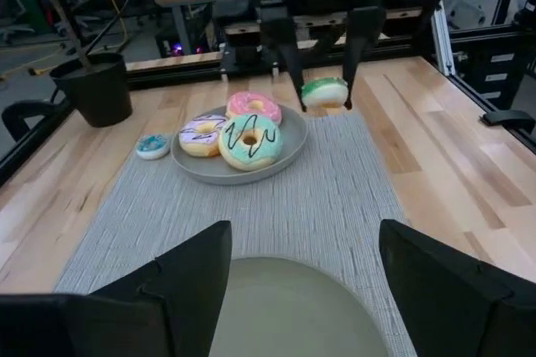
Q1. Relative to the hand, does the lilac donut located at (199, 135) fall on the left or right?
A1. left

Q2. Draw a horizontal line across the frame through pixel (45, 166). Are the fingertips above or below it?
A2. below

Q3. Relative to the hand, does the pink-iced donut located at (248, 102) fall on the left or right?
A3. left

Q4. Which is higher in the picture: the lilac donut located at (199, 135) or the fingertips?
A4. the lilac donut located at (199, 135)

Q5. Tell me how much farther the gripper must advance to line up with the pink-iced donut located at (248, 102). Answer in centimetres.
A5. 39 cm

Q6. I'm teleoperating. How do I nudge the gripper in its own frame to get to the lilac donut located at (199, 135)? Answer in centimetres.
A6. 12 cm left; 4 cm down; 35 cm forward

